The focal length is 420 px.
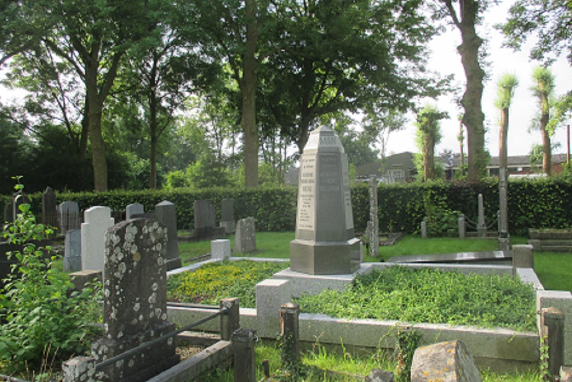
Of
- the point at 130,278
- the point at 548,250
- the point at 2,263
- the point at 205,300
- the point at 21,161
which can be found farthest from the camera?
the point at 21,161

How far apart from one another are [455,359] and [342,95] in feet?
81.8

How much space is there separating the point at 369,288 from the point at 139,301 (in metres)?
3.63

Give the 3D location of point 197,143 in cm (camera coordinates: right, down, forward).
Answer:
(-974, -520, 4644)

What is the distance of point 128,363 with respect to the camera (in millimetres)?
3578

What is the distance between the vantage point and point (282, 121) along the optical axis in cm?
2695

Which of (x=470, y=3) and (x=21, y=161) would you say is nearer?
(x=470, y=3)

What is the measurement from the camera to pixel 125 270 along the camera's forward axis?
364 cm

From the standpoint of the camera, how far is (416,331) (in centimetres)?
408

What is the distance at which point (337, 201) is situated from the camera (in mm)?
7164

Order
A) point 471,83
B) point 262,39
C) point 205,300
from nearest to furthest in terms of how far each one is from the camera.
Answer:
point 205,300
point 471,83
point 262,39

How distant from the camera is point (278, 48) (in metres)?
22.7

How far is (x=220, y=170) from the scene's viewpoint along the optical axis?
36562 millimetres

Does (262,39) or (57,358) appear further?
(262,39)

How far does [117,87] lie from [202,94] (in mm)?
6108

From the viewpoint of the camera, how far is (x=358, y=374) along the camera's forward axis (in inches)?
157

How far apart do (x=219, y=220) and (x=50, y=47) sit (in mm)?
14516

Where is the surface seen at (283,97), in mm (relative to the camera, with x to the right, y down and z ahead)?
(-127, -5910, 26875)

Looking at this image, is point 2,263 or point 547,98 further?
point 547,98

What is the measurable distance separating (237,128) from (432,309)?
2892cm

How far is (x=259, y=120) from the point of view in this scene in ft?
92.2

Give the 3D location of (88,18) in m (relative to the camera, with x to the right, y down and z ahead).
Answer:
(-9.45, -8.23, 20.27)

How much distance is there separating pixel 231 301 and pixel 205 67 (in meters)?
23.6
